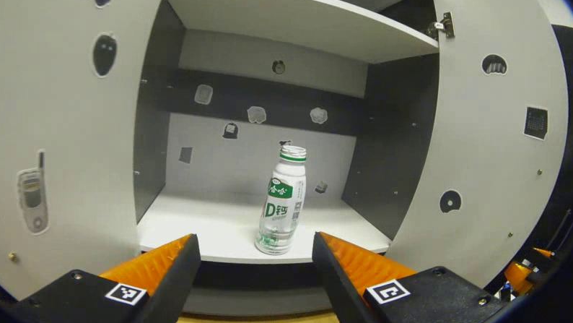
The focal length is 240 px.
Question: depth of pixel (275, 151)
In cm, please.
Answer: ~59 cm

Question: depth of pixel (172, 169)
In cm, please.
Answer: ~53 cm

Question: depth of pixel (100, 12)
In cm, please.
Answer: ~9 cm

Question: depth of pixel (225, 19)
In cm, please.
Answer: ~37 cm

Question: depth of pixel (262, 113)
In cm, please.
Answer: ~55 cm

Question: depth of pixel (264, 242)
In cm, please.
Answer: ~35 cm

